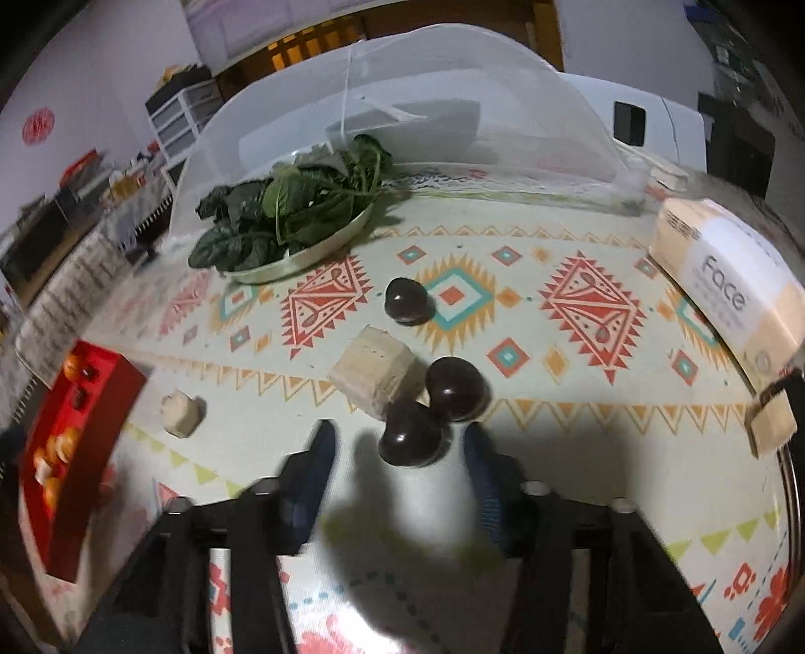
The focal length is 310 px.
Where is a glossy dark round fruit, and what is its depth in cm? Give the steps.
Location: (454, 382)
Opposite edges: (449, 356), (463, 420)
Size in pixels = √((463 − 449)² + (420 − 356)²) = 66 px
True size ≈ 2.8 cm
Depth = focal length × true size ÷ size in pixels = 310 × 2.8 ÷ 66 = 13.2 cm
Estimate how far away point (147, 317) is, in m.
0.281
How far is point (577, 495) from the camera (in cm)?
10.3
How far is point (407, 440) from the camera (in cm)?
11.6
